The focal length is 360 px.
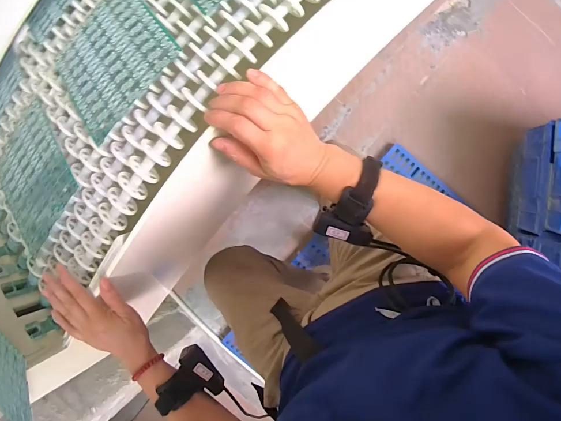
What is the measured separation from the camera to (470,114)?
112.0 cm

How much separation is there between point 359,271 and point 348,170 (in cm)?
18.0

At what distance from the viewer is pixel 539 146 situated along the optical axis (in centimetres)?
82.3

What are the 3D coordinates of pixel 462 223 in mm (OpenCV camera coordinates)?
(184, 16, 328)

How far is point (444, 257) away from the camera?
34.5cm

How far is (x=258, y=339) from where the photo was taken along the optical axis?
58.6 centimetres

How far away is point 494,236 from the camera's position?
0.314 meters

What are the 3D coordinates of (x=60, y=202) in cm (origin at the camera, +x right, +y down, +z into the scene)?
(-28.3, -0.4, 38.8)

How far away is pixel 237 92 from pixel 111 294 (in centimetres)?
27.5

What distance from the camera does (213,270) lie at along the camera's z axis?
0.754 meters

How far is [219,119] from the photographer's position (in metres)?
0.333

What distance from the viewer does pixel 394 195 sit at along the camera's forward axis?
1.164 feet

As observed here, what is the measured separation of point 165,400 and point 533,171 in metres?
1.066

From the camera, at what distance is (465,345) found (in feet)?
0.769

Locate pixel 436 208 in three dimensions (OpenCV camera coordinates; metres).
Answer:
(0.159, -0.001, 0.339)
